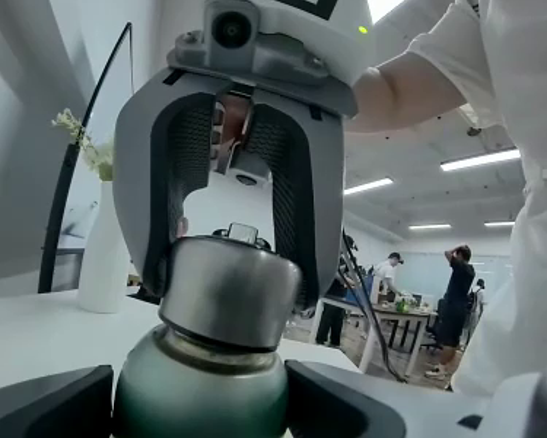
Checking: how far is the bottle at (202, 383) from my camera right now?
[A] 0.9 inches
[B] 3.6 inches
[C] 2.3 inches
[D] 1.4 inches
[C]
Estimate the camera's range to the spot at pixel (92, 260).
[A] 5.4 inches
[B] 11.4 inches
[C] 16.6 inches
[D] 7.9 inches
[B]
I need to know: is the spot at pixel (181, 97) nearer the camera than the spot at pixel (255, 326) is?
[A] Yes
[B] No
[B]
